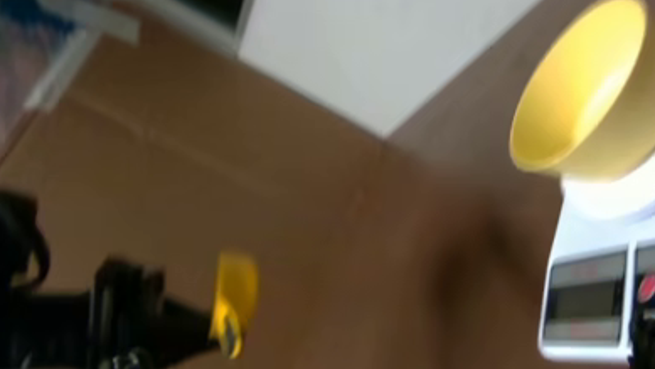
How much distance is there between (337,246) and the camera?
1066 mm

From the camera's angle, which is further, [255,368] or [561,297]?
[255,368]

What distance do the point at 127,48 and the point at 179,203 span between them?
318 millimetres

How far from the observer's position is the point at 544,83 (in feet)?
1.229

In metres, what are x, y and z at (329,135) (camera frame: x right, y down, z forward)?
(0.007, -0.102, 1.146)

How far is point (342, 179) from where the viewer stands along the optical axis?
1126 millimetres

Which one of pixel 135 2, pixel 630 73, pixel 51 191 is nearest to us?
pixel 630 73

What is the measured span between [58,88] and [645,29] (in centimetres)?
98.6

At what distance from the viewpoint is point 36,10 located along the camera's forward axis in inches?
41.04

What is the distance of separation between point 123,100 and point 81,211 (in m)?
0.219

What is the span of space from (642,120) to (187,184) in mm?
868

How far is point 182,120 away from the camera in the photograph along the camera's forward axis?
3.499ft

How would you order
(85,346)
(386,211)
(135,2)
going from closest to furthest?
(85,346), (386,211), (135,2)

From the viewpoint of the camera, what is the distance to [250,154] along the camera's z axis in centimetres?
108.8

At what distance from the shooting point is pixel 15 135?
97.3cm

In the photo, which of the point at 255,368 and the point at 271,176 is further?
the point at 271,176

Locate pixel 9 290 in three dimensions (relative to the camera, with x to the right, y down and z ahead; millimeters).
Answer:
(-214, 72, 388)

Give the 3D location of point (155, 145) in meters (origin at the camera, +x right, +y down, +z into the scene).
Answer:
(-0.313, -0.071, 1.038)

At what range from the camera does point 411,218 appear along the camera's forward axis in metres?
0.752

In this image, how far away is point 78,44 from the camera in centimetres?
104.8

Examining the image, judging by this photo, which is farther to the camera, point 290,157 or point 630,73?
point 290,157

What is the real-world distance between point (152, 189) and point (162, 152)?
7.3 cm

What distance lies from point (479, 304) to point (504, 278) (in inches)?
1.42
